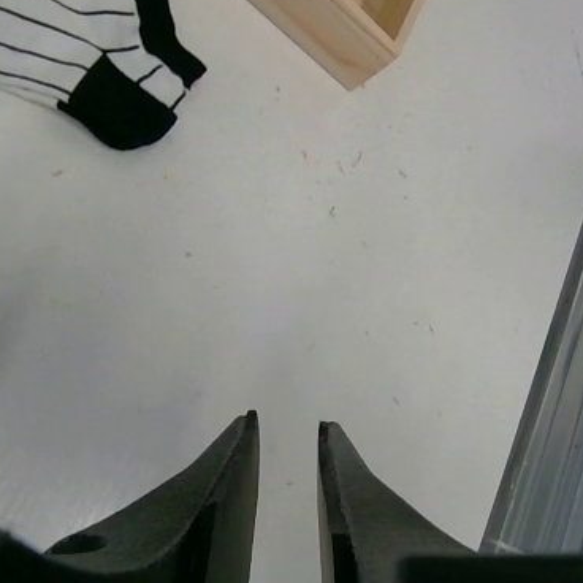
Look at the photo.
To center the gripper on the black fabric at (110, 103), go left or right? Left
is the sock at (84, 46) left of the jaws Yes
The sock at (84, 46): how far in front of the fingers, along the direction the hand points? About 232 millimetres
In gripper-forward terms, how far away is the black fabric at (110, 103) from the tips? About 213 millimetres
